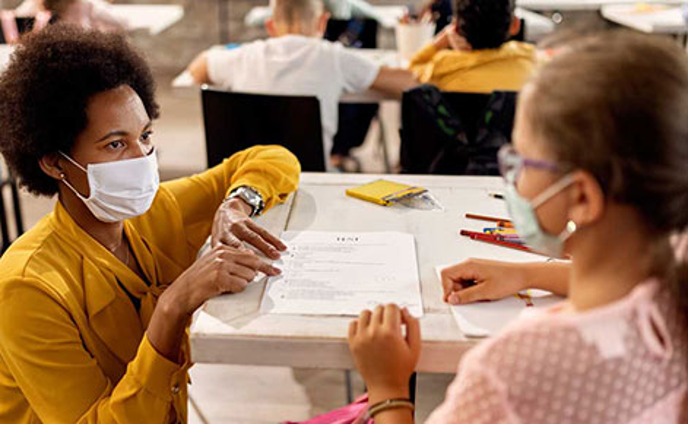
Depth estimate for the white paper worksheet at (344, 274), please. Report lengths in feet.
5.3 ft

What's the depth of the white face mask at (120, 187) in this frame in feet?
5.6 ft

How much farther from the viewer is the spot at pixel (494, 250) than the blue face mask at (532, 222) in feet?
1.3 ft

